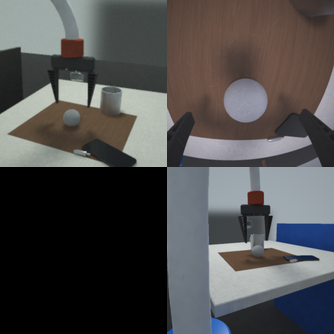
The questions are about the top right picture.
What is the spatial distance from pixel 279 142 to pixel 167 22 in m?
0.367

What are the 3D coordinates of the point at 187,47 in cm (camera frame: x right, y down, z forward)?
(-8.6, -5.1, 11.2)

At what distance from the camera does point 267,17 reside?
11.3 cm

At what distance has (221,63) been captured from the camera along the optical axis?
131 millimetres

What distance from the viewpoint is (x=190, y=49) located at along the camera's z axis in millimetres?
114

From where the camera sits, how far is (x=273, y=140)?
212 millimetres

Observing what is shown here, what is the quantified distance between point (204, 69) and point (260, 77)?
83 mm

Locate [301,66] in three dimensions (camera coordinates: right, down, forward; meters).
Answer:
(0.087, -0.028, 0.151)

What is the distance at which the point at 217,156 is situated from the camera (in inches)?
9.60

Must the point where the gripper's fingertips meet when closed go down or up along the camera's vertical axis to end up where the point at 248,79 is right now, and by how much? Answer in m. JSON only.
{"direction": "up", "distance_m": 0.037}

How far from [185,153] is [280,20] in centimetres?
43.9

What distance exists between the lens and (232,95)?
0.104m

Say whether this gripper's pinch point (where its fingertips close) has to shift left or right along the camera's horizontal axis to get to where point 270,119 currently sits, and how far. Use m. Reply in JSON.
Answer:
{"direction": "right", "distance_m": 0.041}

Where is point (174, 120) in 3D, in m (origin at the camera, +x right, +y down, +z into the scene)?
(-0.164, 0.082, 0.161)

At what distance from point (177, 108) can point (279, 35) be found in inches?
8.50

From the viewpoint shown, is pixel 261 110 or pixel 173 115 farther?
pixel 173 115

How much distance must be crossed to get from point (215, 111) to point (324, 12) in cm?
22.8

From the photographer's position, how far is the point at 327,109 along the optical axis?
223 mm

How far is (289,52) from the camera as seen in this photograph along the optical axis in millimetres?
138

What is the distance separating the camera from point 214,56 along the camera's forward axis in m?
0.125

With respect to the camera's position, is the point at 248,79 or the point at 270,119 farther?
the point at 270,119

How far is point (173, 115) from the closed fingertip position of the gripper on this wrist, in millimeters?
180

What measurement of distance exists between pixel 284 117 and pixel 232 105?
0.459ft

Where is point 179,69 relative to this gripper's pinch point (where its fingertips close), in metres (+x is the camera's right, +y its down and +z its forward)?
(-0.107, -0.054, 0.037)
